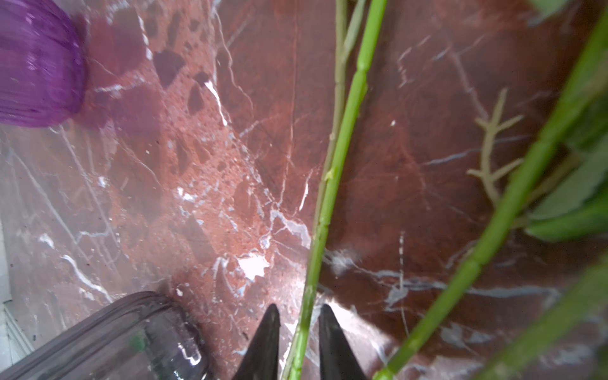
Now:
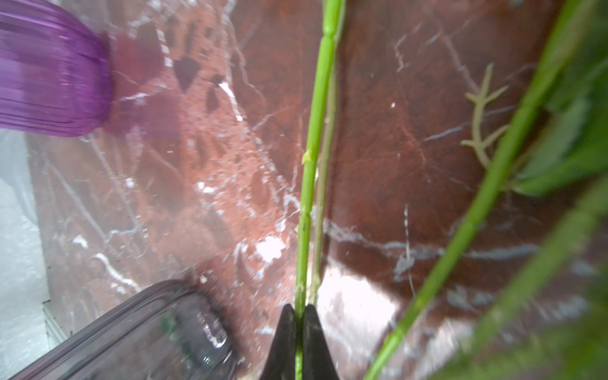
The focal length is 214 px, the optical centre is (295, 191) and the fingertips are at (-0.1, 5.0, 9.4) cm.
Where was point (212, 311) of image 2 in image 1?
[188, 327]
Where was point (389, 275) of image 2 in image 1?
[380, 305]
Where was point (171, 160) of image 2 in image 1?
[148, 161]
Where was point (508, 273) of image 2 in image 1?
[507, 314]
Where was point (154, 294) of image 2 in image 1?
[128, 307]
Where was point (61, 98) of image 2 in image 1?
[27, 84]
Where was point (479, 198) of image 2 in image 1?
[486, 236]
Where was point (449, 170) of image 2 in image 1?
[450, 198]
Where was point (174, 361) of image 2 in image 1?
out of view
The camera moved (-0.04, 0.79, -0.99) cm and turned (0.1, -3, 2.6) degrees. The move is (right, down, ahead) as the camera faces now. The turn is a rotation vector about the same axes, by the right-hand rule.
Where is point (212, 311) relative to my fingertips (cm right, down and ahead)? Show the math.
Match in image 1: (188, 327)
Lens distortion: small
Corrected for the turn = (188, 327) rotated by (-0.1, 3, -2.6) degrees = (208, 329)
Shift in y = 329 − 311 = 18 px
Pixels from centre = 329 − 191 = 138 px
Depth = (focal length × move down − pixels from centre × move ahead) ÷ shift = (214 × 0.79 − 138 × (-0.99)) ÷ 18 = (169.06 − (-136.62)) ÷ 18 = 305.68 ÷ 18 = 17.0 cm
Right of the camera ≈ -6.6 cm
Down from the camera ≈ 8.9 cm
From the fingertips = (right, down, depth) − fingertips = (-6.6, 8.9, 17.0) − (-0.1, 5.0, 9.4) = (-6.5, 3.9, 7.6) cm
If I closed now, would that point be between the fingertips? no
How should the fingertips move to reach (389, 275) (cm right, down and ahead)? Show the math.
Match in image 1: (380, 305)
Lens distortion: small
Corrected for the turn = (380, 305) rotated by (-0.1, 3, -2.6) degrees = (399, 304)
Shift in y = 304 − 275 = 29 px
Pixels from centre = 304 − 191 = 113 px
Depth = (focal length × move down − pixels from centre × move ahead) ÷ shift = (214 × 0.79 − 113 × (-0.99)) ÷ 29 = (169.06 − (-111.87)) ÷ 29 = 280.93 ÷ 29 = 9.7 cm
Right of the camera ≈ 4.3 cm
Down from the camera ≈ 3.6 cm
From the fingertips = (right, down, depth) − fingertips = (4.3, 3.6, 9.7) − (-0.1, 5.0, 9.4) = (4.4, -1.4, 0.3) cm
If I closed now, would that point be between the fingertips? maybe
